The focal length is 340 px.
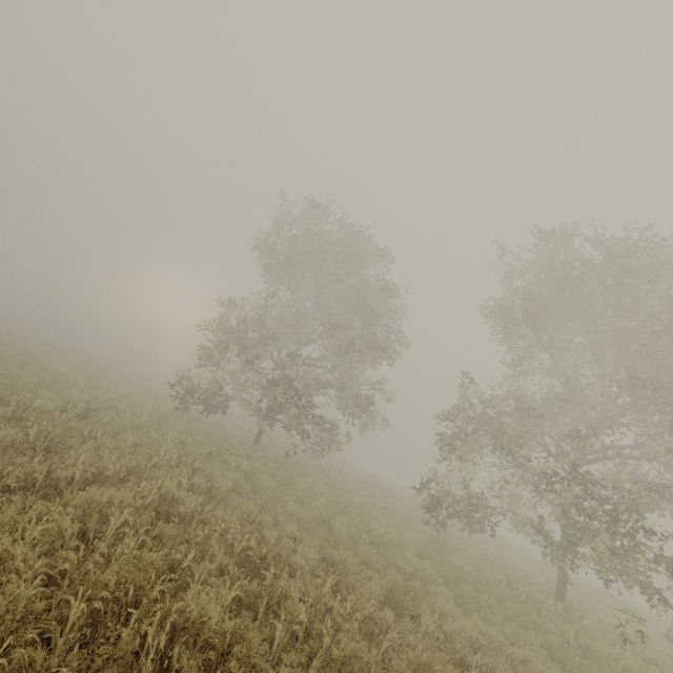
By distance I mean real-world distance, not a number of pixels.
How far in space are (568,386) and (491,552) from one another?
8227 millimetres

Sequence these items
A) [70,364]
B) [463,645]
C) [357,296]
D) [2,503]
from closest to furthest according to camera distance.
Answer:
[2,503], [463,645], [357,296], [70,364]

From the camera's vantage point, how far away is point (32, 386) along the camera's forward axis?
37.5 ft

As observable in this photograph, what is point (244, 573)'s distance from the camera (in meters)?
5.15

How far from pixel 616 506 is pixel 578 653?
11.5 feet

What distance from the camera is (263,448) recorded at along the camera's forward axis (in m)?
17.7

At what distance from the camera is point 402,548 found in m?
10.7

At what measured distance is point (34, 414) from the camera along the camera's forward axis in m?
7.88

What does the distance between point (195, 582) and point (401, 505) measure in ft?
59.3

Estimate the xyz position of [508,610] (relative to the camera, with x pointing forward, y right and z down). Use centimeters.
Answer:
(855, 437, 696)

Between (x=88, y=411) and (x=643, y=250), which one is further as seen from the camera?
(x=643, y=250)

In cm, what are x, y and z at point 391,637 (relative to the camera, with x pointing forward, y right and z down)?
(527, 87, 472)

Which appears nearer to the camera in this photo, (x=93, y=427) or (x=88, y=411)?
(x=93, y=427)

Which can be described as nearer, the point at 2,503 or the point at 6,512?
the point at 6,512

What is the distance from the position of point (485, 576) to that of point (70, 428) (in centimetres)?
1298

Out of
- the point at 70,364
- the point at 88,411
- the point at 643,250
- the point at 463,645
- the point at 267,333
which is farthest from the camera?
the point at 70,364

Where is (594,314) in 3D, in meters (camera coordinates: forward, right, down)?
(13.40, 10.28, -0.86)

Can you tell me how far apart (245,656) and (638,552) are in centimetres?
1144

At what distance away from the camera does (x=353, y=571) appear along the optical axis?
23.6 feet

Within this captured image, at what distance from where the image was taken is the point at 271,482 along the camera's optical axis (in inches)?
472
